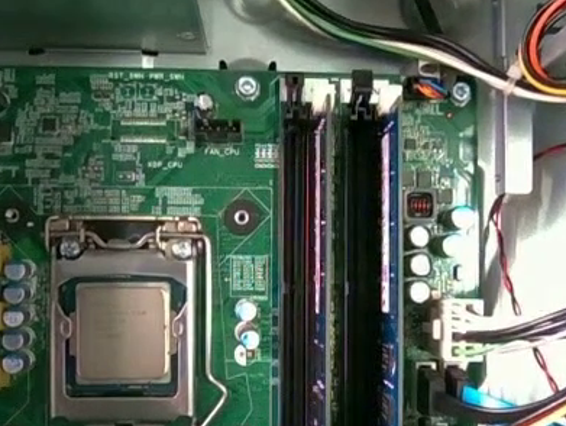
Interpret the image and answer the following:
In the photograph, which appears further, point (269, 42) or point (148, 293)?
point (269, 42)

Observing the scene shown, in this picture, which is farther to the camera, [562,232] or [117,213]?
[562,232]

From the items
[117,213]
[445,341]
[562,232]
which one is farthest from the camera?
[562,232]

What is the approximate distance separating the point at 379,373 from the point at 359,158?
6.8 centimetres

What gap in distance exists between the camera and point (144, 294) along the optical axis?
0.600 ft

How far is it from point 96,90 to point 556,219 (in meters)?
0.17

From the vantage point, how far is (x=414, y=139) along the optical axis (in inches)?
7.78

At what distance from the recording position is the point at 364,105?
18.2cm

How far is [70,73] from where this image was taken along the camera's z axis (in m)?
0.20

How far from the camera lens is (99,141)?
194 mm

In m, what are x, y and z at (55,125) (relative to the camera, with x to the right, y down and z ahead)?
(-0.075, -0.029, 0.193)

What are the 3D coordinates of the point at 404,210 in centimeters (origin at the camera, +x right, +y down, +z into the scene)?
(4.0, -0.1, 18.8)

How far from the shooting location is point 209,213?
0.19 m

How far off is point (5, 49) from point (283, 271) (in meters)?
0.12

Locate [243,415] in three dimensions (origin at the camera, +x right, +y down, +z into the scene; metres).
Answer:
(-0.013, 0.067, 0.184)

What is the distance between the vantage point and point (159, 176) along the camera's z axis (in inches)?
7.60

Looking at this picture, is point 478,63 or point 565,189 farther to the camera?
point 565,189

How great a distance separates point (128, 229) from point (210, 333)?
43 millimetres

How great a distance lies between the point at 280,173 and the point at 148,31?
62 mm

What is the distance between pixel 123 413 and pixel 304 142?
105 millimetres

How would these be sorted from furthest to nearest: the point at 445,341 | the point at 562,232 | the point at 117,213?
the point at 562,232 > the point at 117,213 > the point at 445,341

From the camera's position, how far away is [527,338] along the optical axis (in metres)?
0.15

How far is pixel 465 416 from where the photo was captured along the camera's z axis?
15.5 cm
